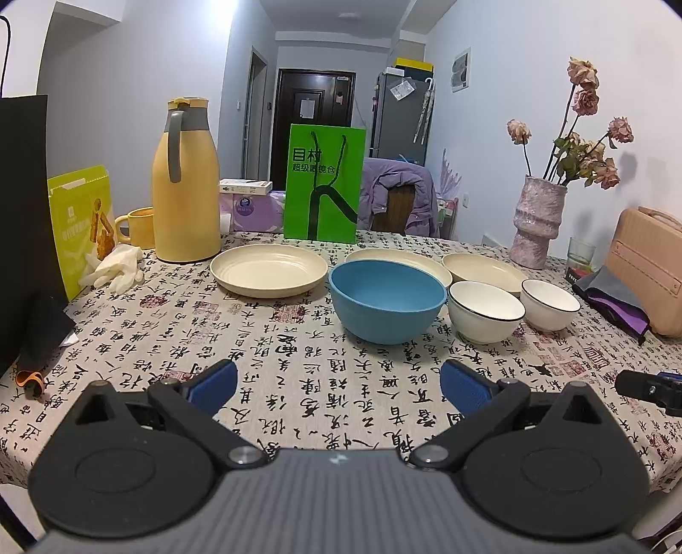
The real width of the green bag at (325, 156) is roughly 6.8 inches.
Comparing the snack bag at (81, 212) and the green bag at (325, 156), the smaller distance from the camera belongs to the snack bag.
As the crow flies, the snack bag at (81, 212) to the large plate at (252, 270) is 13.7 inches.
